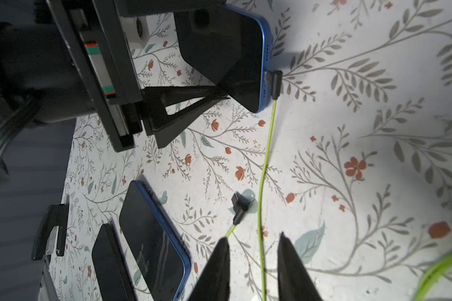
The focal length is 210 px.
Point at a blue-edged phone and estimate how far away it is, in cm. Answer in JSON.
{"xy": [158, 252], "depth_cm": 23.6}
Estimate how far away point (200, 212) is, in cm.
21.6
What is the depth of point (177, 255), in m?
0.218
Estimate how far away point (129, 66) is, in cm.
12.6
